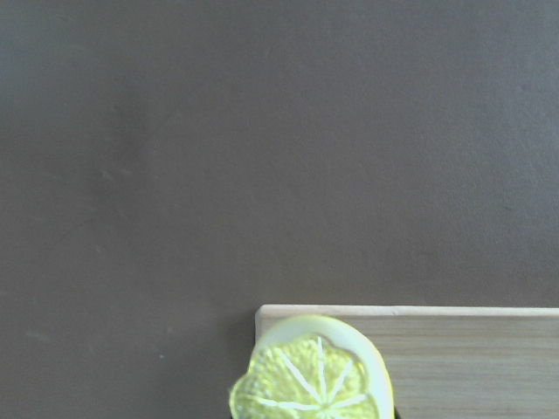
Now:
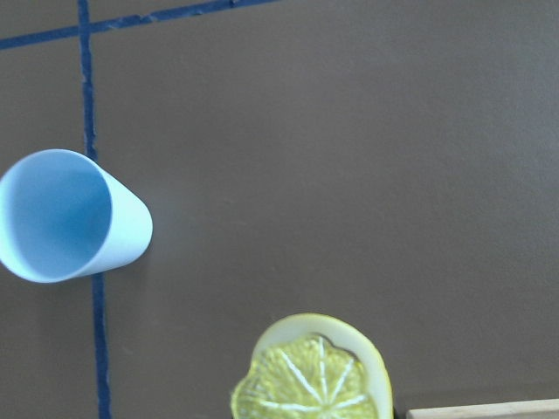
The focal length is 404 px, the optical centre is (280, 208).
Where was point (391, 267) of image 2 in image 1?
[278, 115]
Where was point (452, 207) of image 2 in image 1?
[370, 41]
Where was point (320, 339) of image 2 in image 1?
moved
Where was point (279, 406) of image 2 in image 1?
moved
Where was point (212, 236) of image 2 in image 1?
[50, 57]
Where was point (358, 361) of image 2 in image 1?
moved
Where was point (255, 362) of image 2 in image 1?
moved
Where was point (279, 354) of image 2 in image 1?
moved
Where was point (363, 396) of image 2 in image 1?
moved
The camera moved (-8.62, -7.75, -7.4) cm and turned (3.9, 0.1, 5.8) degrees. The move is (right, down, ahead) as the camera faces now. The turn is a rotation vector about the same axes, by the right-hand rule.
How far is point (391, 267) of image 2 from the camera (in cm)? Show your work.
In image 1: (278, 115)
Lens distortion: small
Corrected for the turn = (278, 115) rotated by (-3.9, -0.1, -5.8) degrees = (269, 144)
Disparity in y = 144 - 267 = -123 px
Pixels from centre = 144 - 208 = -64 px
Depth = (focal length * move down - pixels from centre * move ahead) / disparity = (404 * (-7.75) - (-64) * (-7.4)) / (-123) = (-3131 - 473.6) / (-123) = -3604.6 / (-123) = 29.3 cm
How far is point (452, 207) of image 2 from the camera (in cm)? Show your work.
In image 1: (370, 41)
Lens distortion: small
Corrected for the turn = (370, 41) rotated by (-3.9, -0.1, -5.8) degrees = (351, 64)
Disparity in y = 64 - 207 = -143 px
Pixels from centre = 64 - 208 = -144 px
Depth = (focal length * move down - pixels from centre * move ahead) / disparity = (404 * (-7.75) - (-144) * (-7.4)) / (-143) = (-3131 - 1065.6) / (-143) = -4196.6 / (-143) = 29.3 cm
